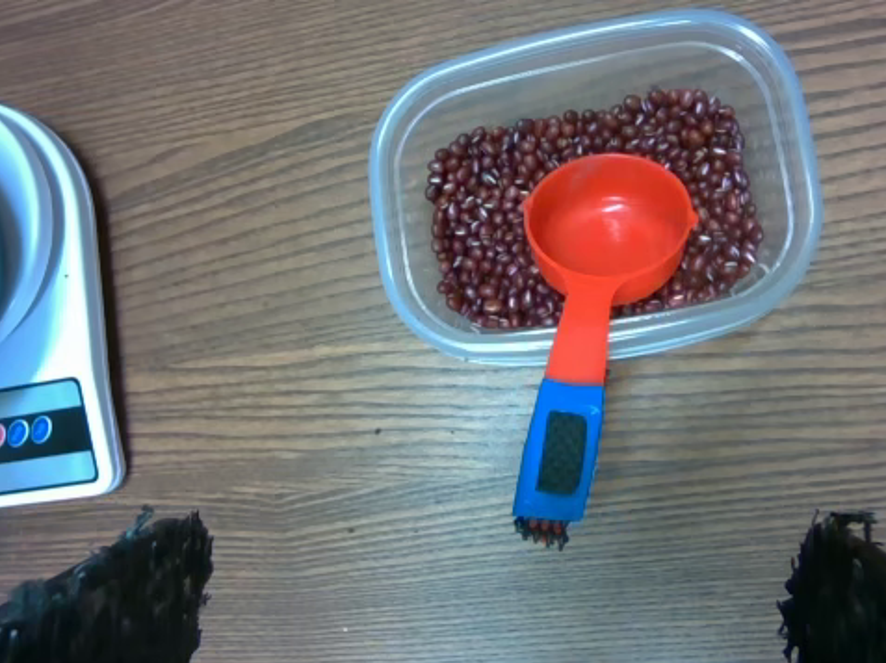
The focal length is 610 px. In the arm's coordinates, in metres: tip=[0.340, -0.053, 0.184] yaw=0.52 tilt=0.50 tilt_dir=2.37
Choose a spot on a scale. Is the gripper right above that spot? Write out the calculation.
Scale: pixel (19, 439)
Going straight down, the gripper lands at: (553, 458)
Error right in the picture ~ -0.287 m
Error up in the picture ~ -0.013 m, after correcting for the viewing angle (in raw pixels, the point is above the landing spot)
Picture right, in the arm's axes = (cos(yaw), sin(yaw)) = (cos(0.52), sin(0.52)) = (0.868, 0.497)
Picture up, in the arm's axes = (-sin(yaw), cos(yaw)) = (-0.497, 0.868)
Move = error right * picture right + error up * picture up = -0.287 * (0.868, 0.497) + (-0.013) * (-0.497, 0.868) = (-0.243, -0.154) m
Target = tip + move = (0.340, -0.053) + (-0.243, -0.154) = (0.097, -0.207) m
Distance to move = sqrt((-0.243)**2 + (-0.154)**2) = 0.288 m
Lined up (within 0.02 m)? 0.288 >= 0.02, so no
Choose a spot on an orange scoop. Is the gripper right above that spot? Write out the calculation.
Orange scoop: pixel (610, 210)
Going straight down, the gripper lands at: (553, 458)
Error right in the picture ~ 0.019 m
Error up in the picture ~ 0.095 m
Picture right, in the arm's axes = (cos(yaw), sin(yaw)) = (cos(0.52), sin(0.52)) = (0.868, 0.497)
Picture up, in the arm's axes = (-sin(yaw), cos(yaw)) = (-0.497, 0.868)
Move = error right * picture right + error up * picture up = 0.019 * (0.868, 0.497) + 0.095 * (-0.497, 0.868) = (-0.031, 0.092) m
Target = tip + move = (0.340, -0.053) + (-0.031, 0.092) = (0.309, 0.039) m
Distance to move = sqrt((-0.031)**2 + 0.092**2) = 0.097 m
Lined up (within 0.02 m)? 0.097 >= 0.02, so no
